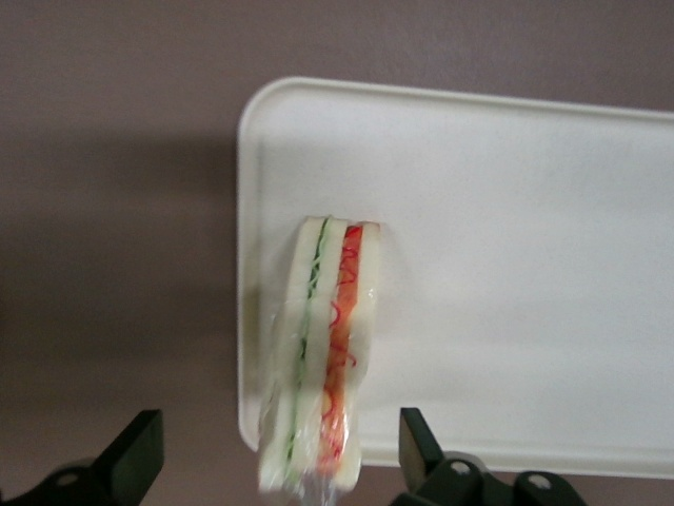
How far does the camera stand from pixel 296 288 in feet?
0.755

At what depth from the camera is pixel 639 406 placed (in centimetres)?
31.2

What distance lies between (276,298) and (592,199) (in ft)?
0.704

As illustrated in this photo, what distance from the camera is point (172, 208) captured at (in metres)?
0.258

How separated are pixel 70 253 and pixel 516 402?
0.334 metres

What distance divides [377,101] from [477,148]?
2.64 inches

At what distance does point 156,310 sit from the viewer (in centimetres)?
28.1

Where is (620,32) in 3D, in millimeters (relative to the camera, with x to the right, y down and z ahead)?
(158, -127, 229)

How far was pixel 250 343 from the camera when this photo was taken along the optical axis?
28.7cm

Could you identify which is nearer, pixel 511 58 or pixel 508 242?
pixel 511 58

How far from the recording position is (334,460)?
0.202 meters

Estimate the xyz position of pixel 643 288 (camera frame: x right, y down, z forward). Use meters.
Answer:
(0.210, 0.021, 0.280)

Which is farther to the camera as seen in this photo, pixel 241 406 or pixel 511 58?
pixel 241 406

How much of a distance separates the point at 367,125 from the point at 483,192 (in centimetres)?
8.4

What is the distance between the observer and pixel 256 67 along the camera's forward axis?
23.2 centimetres

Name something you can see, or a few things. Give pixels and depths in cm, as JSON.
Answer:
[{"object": "sandwich", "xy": [318, 353], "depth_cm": 21.2}]

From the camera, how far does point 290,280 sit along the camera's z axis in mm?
235

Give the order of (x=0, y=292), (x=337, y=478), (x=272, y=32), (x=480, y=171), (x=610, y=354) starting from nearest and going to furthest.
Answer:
(x=337, y=478) → (x=272, y=32) → (x=480, y=171) → (x=0, y=292) → (x=610, y=354)
